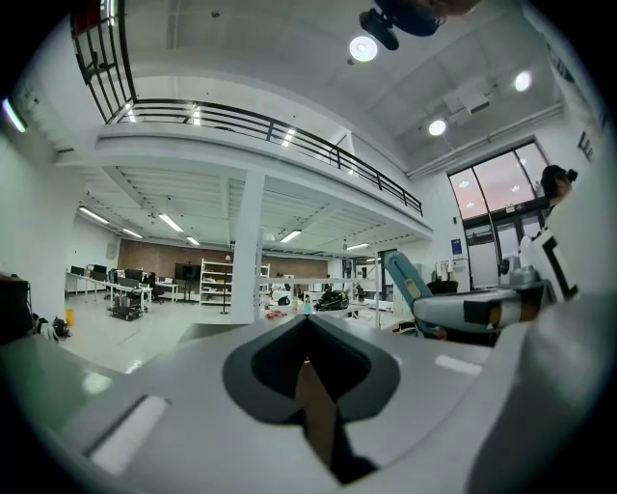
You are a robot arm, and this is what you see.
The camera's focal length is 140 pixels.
If I'm looking through this camera, how far away is pixel (412, 192) in feet? A rough figure will do.
14

What is the distance between the camera and pixel (188, 205) in feet? A rough figure will do.
8

Measure pixel (289, 190) to pixel (188, 205), straight line. I need it in feet. A rough figure will do.
8

Say whether pixel (289, 190) sits closer to the lens than pixel (429, 229) does. Answer yes or no.
yes

Which of these is closer to the viewer: pixel (419, 219) or pixel (226, 201)?
pixel (226, 201)

How much is the distance from pixel (226, 201) to pixel (429, 229) in feet? A rough figure will do.
18

Distance between pixel (419, 219) and pixel (412, 192) please
I need it in feet. A rough figure will do.
6

